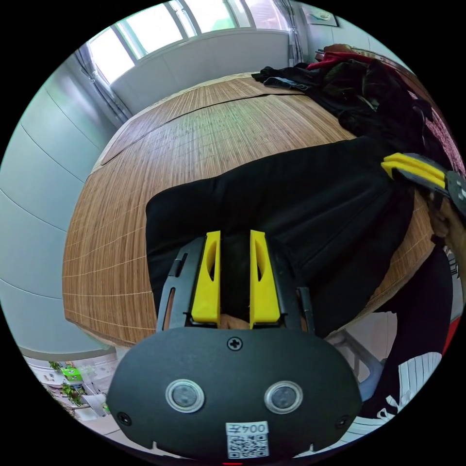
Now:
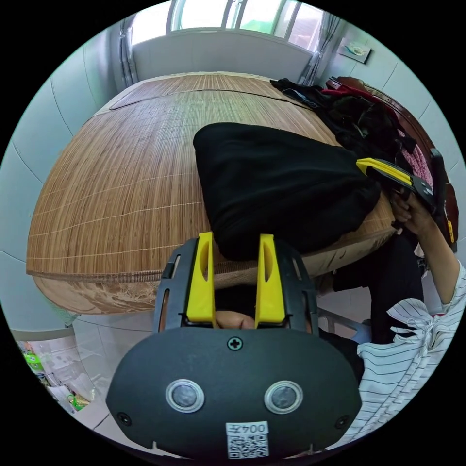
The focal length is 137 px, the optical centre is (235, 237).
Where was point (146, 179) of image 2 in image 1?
[119, 263]
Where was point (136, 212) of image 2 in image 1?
[117, 295]
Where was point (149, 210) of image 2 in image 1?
[123, 295]
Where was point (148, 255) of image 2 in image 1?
[128, 331]
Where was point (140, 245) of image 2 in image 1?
[123, 323]
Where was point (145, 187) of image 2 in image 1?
[119, 272]
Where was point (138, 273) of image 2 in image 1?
[126, 341]
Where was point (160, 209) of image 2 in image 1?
[129, 295]
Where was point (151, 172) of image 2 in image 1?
[121, 255]
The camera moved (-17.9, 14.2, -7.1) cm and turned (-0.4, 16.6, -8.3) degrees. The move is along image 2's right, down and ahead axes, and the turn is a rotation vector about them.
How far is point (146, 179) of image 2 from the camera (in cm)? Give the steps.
Match in image 1: (119, 263)
Lens distortion: too large to triangulate
Depth ≈ 24.7 cm
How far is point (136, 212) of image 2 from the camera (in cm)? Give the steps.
Match in image 1: (117, 295)
Lens distortion: too large to triangulate
Depth ≈ 22.0 cm
